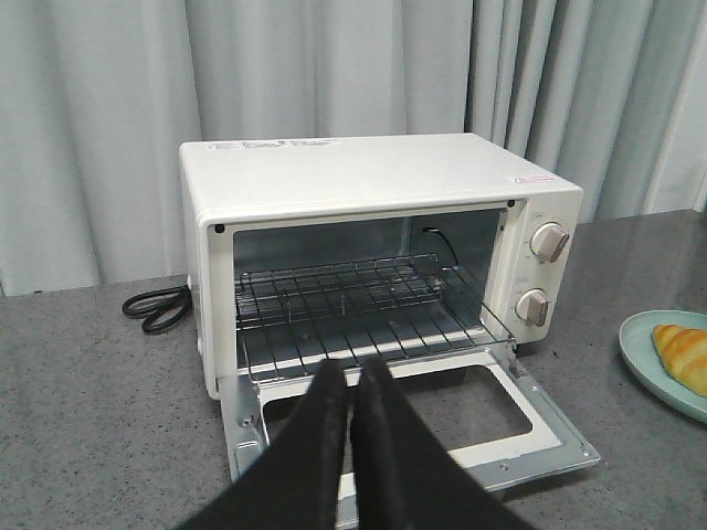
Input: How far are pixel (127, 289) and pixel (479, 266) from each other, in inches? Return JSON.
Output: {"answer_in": 17.0}
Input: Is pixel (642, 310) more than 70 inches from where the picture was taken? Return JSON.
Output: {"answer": false}
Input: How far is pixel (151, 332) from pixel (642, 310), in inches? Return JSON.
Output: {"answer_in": 24.2}
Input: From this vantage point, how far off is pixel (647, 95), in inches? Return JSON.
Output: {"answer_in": 37.4}
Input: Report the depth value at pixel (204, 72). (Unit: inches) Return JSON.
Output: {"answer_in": 26.0}
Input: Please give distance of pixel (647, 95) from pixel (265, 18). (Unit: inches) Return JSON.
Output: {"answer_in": 27.0}
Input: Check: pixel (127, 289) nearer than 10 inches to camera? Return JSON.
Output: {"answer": false}
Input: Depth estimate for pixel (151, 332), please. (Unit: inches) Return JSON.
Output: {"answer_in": 24.1}
